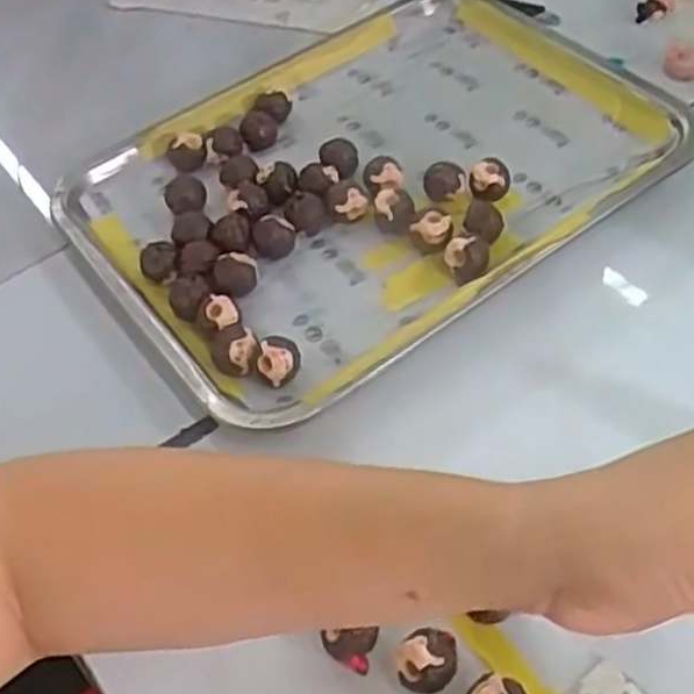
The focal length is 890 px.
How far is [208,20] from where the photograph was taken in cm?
73.2

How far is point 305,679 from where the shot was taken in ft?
1.248

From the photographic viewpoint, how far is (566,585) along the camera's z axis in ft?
0.874

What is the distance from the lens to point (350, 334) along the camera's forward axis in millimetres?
489

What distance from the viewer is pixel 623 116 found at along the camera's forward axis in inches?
22.72

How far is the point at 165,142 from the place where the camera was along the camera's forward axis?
59.6 centimetres

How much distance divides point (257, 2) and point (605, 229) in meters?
0.387

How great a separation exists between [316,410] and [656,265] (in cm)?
20.8

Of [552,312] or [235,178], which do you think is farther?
[235,178]

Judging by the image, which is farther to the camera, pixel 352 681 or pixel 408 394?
pixel 408 394

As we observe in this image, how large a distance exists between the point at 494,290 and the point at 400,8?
11.79 inches

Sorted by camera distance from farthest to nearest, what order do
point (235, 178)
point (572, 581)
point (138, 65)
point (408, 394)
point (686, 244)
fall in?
point (138, 65) → point (235, 178) → point (686, 244) → point (408, 394) → point (572, 581)

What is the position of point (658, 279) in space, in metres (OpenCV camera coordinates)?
(0.172, -0.037, 0.483)

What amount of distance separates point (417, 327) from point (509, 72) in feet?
0.822

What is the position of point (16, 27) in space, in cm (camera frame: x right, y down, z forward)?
(-27.9, -27.1, 75.7)

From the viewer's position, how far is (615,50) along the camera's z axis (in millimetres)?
635

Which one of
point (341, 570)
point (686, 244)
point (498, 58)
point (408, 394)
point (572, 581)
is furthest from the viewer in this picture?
point (498, 58)

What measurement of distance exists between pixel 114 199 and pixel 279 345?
0.668 ft

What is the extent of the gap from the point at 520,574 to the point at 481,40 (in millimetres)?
488

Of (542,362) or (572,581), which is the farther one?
(542,362)

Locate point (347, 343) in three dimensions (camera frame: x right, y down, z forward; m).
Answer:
(0.000, -0.002, 0.486)

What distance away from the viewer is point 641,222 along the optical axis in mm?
506

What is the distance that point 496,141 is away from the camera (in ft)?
1.887
